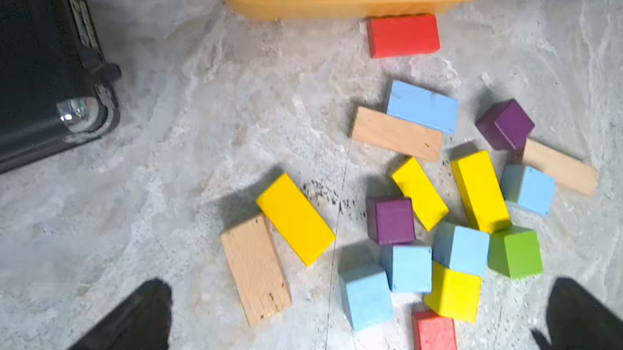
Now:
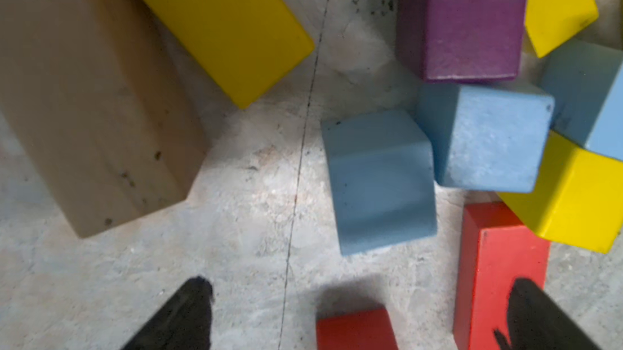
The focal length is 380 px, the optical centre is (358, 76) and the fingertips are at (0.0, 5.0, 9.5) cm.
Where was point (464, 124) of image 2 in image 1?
[397, 261]
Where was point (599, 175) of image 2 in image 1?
[460, 281]
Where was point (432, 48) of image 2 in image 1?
[380, 231]
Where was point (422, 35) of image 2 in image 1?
[376, 227]
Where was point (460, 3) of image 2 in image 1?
[387, 213]
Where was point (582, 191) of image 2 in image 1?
[454, 289]
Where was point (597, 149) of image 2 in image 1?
[455, 268]
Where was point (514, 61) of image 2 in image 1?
[412, 233]
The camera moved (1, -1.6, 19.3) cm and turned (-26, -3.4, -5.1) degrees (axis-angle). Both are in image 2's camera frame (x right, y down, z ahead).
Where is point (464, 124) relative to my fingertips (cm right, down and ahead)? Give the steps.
Match in image 1: (397, 261)
Lens distortion: small
With the camera's turn undone = (397, 261) rotated by (26, 3.4, 5.1) degrees = (407, 80)
Disparity in x = 407 − 464 = -57 px
Pixels from centre = 407 − 358 = 49 px
Depth = (focal length × move right − pixels from centre × move ahead) / disparity = (380 × 1 − 49 × 19.3) / (-57) = (380 − 945.7) / (-57) = -565.7 / (-57) = 9.9 cm
Right of the camera = (x − centre x) × depth / focal length = (464 − 358) × 9.9 / 380 = 2.8 cm
Down from the camera = (y − centre y) × depth / focal length = (124 − 76) × 9.9 / 380 = 1.3 cm
Offset = (right, down, depth) − fingertips = (2.8, 1.3, 9.9) − (0.0, 5.0, 9.5) = (2.8, -3.7, 0.4) cm
Between the fingers? no
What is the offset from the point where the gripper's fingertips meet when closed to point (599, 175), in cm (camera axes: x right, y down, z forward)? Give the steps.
Match in image 1: (460, 281)
Lens distortion: small
With the camera's turn undone = (460, 281) rotated by (26, 3.4, 5.1) degrees = (461, 101)
Disparity in x = 461 − 599 = -138 px
Pixels from centre = 461 − 358 = 103 px
Depth = (focal length × move right − pixels from centre × move ahead) / disparity = (380 × 1 − 103 × 19.3) / (-138) = (380 − 1987.9) / (-138) = -1607.9 / (-138) = 11.7 cm
Right of the camera ≈ 7.5 cm
Down from the camera ≈ 2.9 cm
Offset = (right, down, depth) − fingertips = (7.5, 2.9, 11.7) − (0.0, 5.0, 9.5) = (7.5, -2.1, 2.2) cm
Between the fingers? no
